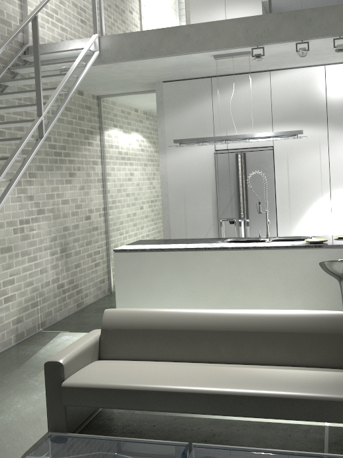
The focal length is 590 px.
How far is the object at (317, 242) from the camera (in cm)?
575.8
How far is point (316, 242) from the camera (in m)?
5.75
